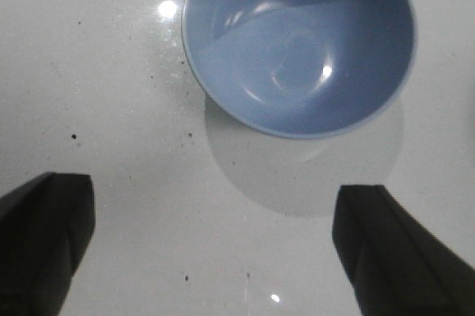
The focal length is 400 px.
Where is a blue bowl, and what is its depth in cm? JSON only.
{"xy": [298, 38], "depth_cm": 29.1}
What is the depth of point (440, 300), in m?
0.070
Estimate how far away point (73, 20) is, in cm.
29.8
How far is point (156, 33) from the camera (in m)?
0.295
